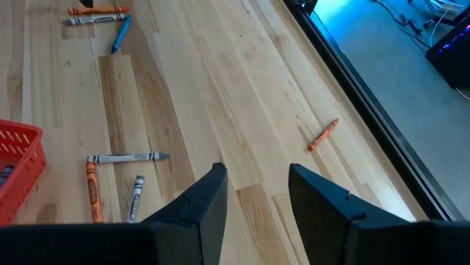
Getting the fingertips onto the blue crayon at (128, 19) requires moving 20.0 cm left, 9.4 cm up and 34.3 cm forward.
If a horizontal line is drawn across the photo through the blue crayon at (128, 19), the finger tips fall below it.
